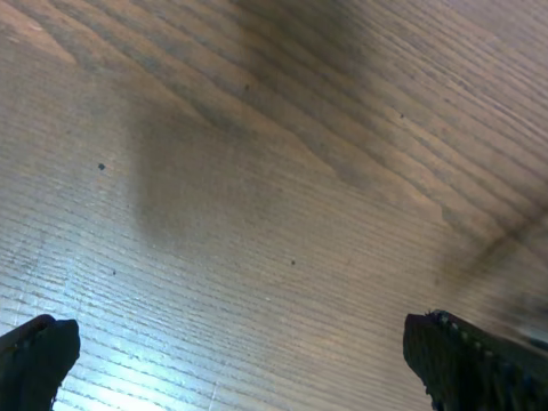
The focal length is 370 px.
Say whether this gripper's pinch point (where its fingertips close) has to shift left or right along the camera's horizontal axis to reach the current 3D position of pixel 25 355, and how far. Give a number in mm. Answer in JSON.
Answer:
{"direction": "left", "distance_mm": 43}

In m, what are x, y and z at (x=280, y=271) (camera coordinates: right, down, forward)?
(0.003, 0.039, 0.224)

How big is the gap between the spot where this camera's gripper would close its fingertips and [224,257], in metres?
0.121

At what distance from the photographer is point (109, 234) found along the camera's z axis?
19.5 cm

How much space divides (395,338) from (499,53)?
8.08 inches

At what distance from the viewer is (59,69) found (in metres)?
0.185

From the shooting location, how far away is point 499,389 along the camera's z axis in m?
0.068

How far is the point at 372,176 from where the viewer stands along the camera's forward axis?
0.240 meters

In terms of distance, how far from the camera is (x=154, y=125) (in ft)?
0.657

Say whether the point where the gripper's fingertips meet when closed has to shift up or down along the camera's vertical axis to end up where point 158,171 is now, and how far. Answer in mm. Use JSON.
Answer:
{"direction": "up", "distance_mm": 53}

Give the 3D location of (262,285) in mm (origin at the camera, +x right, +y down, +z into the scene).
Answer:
(-8, 48, 221)

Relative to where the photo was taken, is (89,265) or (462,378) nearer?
(462,378)

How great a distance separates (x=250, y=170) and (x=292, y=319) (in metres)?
0.094

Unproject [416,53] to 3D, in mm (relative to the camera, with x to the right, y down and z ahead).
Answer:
(91, -98, 246)

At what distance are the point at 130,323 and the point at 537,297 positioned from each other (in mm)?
279

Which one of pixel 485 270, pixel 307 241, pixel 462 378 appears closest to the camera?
pixel 462 378

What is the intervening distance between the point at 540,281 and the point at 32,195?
1.105ft

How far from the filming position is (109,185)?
0.194 m

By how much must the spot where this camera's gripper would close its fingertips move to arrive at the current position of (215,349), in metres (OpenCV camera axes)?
(-0.025, 0.051, 0.120)

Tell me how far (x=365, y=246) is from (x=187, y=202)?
0.115 meters

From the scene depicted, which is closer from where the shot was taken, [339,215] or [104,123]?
[104,123]

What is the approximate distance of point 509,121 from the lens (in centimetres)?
26.8

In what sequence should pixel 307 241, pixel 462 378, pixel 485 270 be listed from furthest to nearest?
pixel 485 270
pixel 307 241
pixel 462 378

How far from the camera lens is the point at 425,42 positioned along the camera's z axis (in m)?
0.248

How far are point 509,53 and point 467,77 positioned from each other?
39 mm

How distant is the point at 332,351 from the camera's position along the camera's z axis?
0.236m
